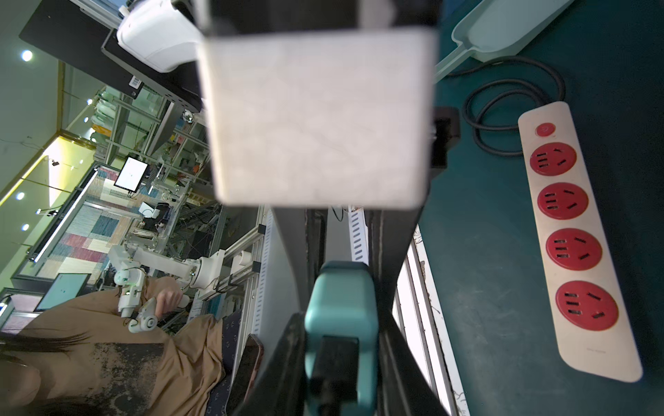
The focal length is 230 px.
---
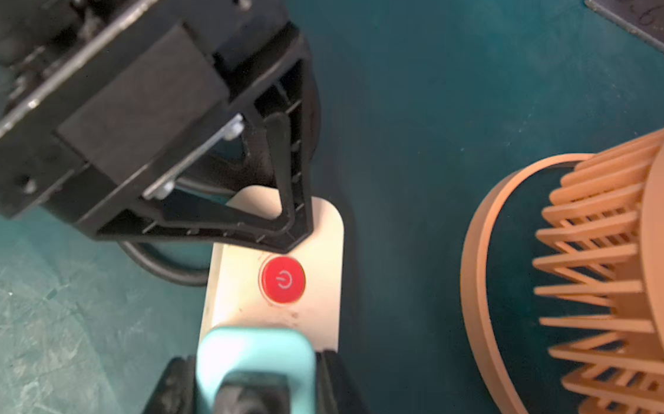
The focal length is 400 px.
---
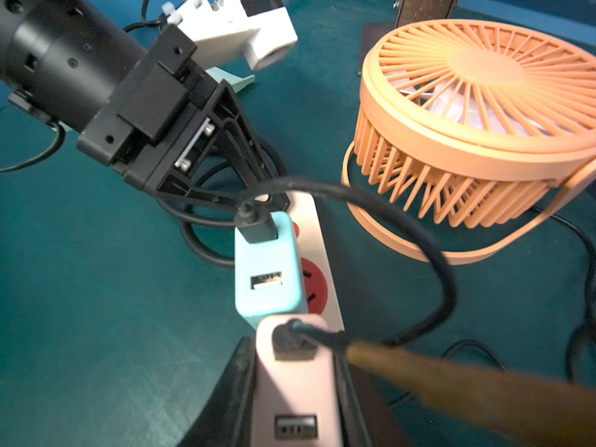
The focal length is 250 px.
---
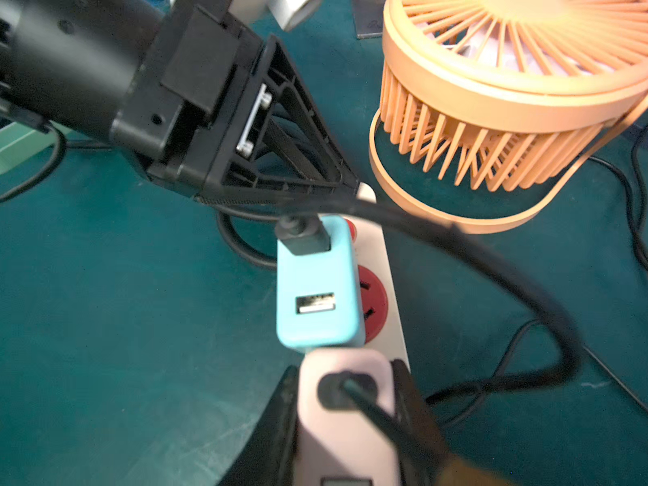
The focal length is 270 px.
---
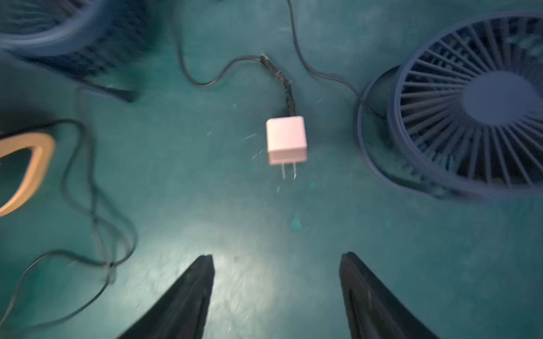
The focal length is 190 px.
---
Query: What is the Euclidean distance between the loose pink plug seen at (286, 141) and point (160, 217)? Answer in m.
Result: 0.166
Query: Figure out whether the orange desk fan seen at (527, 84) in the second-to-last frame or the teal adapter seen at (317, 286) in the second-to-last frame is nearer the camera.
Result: teal adapter
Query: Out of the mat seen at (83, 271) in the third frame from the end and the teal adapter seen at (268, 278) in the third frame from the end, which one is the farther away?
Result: mat
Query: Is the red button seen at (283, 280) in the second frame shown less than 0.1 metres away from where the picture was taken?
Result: No
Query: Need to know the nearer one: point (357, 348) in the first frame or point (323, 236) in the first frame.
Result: point (357, 348) in the first frame
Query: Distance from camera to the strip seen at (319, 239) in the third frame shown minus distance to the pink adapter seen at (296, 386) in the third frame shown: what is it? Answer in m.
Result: 0.112
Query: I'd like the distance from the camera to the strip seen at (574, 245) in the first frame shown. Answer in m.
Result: 0.219
